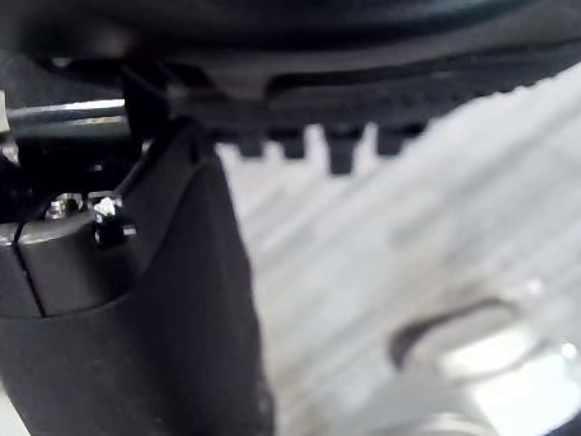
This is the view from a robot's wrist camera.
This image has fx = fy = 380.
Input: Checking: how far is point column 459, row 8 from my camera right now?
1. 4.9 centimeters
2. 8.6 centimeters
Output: 1. 4.9 centimeters
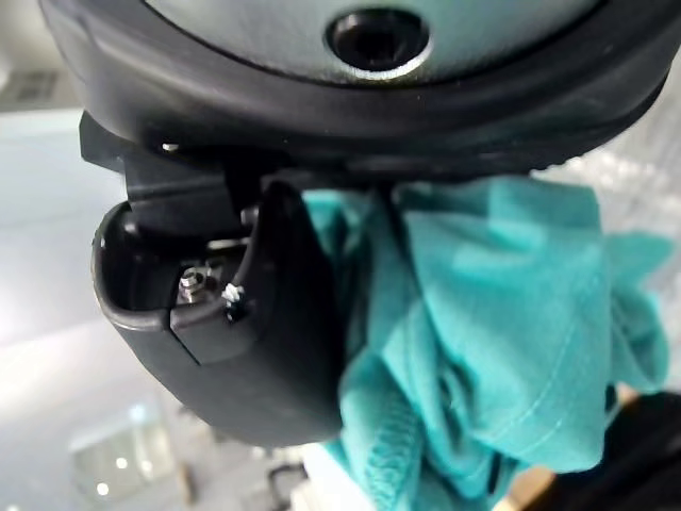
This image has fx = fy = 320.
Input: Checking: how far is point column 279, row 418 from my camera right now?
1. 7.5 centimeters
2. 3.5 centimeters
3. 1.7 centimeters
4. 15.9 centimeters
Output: 1. 7.5 centimeters
